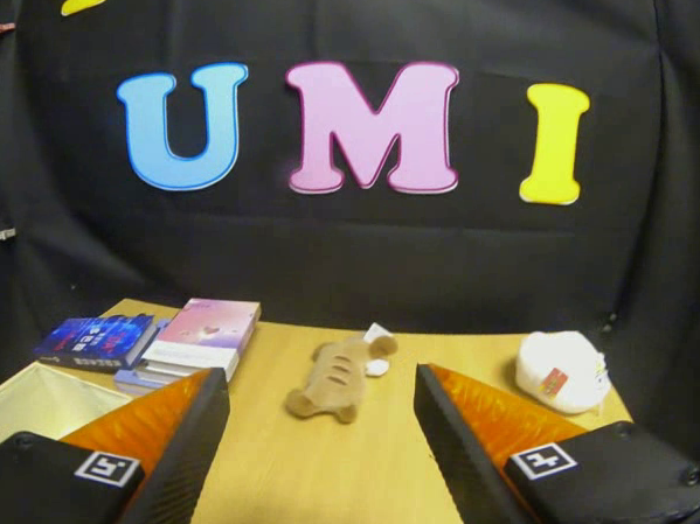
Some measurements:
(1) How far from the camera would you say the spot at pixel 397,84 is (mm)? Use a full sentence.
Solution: Measured from the camera, the spot at pixel 397,84 is 683 millimetres away.
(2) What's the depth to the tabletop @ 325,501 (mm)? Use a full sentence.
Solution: The tabletop @ 325,501 appears at a camera distance of 406 millimetres.
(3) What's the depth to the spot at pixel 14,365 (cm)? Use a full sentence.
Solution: The range from the camera to the spot at pixel 14,365 is 77.4 centimetres.
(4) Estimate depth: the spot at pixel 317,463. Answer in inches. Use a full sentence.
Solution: From the lens, the spot at pixel 317,463 is about 18.7 inches away.
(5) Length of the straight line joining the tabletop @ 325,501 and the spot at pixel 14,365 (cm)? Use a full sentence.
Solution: Taking depth into account, the tabletop @ 325,501 and the spot at pixel 14,365 are 102.6 centimetres apart.
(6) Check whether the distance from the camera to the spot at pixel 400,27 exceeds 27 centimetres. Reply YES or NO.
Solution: YES
